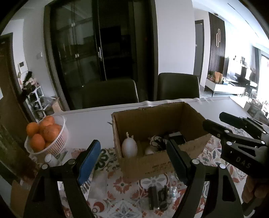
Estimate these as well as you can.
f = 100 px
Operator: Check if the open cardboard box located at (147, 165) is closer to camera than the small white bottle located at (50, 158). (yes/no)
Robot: yes
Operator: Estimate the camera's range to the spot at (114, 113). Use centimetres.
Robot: about 27.2 cm
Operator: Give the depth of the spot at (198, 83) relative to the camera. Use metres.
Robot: about 0.721 m
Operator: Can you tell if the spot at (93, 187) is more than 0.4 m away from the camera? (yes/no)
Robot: no
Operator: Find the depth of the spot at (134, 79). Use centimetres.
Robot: about 155.3 cm
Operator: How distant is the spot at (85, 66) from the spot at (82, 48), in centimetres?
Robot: about 26.4 cm
